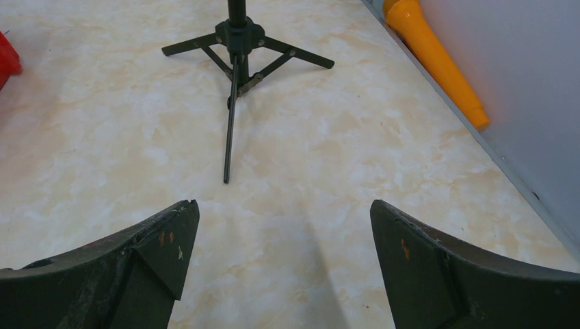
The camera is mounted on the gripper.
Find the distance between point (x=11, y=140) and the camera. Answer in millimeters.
~250 mm
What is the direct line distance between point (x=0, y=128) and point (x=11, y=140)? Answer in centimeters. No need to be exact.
~2 cm
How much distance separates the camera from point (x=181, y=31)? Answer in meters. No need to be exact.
~0.36 m
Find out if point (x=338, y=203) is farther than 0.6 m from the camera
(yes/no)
no
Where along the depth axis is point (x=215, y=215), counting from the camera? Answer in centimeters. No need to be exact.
~23 cm
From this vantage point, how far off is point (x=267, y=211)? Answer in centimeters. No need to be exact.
~23 cm
